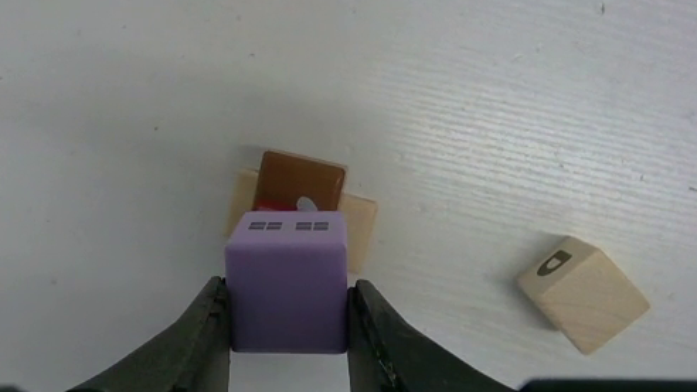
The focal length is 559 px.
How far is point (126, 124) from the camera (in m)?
0.247
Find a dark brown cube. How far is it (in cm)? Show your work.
Position in the image: (303, 179)
Edge pixels: (258, 179), (342, 192)
Span in pixels = √((342 − 258)² + (192 − 179)²) = 85 px
Actual span ≈ 3.0 cm
Depth = focal length × actual span ÷ span in pixels = 559 × 3.0 ÷ 85 = 19.7 cm
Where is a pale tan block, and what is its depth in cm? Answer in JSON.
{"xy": [360, 228], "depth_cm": 22.5}
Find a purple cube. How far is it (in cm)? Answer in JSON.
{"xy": [288, 279], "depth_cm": 13.5}
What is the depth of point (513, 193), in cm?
22.8
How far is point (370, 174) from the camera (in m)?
0.235
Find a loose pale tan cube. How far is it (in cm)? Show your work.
Position in the image: (581, 292)
Edge pixels: (549, 256), (617, 333)
Span in pixels = √((617 − 549)² + (333 − 256)²) = 103 px
Actual span ≈ 3.6 cm
Depth = focal length × actual span ÷ span in pixels = 559 × 3.6 ÷ 103 = 19.5 cm
